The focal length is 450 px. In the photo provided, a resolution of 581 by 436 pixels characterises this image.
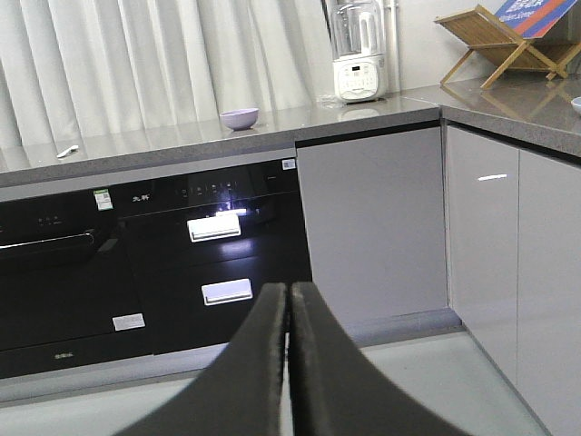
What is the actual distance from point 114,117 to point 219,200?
81.4cm

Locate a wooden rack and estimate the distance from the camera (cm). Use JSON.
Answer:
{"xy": [495, 41], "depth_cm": 158.8}

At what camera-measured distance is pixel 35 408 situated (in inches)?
62.26

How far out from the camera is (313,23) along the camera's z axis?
74.47 inches

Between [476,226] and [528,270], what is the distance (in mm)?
260

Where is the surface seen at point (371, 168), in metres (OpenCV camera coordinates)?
(0.256, -0.111, 1.425)

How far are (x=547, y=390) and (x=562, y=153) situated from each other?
0.54 meters

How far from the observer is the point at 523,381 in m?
1.13

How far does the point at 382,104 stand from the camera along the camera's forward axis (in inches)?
63.27

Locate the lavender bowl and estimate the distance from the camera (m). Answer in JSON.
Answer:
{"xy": [241, 119], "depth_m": 1.457}

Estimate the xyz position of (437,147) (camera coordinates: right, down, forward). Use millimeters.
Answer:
(457, -174, 1414)

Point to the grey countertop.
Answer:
(164, 140)

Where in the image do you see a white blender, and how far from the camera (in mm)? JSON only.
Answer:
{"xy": [360, 54], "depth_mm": 1689}

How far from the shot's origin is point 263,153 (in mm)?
1393

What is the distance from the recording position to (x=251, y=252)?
1.49m

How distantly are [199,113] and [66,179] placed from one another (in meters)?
0.71

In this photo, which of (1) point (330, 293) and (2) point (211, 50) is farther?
(2) point (211, 50)

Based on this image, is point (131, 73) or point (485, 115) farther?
point (131, 73)

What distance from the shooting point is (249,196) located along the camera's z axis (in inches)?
56.48

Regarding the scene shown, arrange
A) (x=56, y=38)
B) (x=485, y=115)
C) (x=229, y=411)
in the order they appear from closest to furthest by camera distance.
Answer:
(x=229, y=411) → (x=485, y=115) → (x=56, y=38)

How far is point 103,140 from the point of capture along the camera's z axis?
1.74 metres
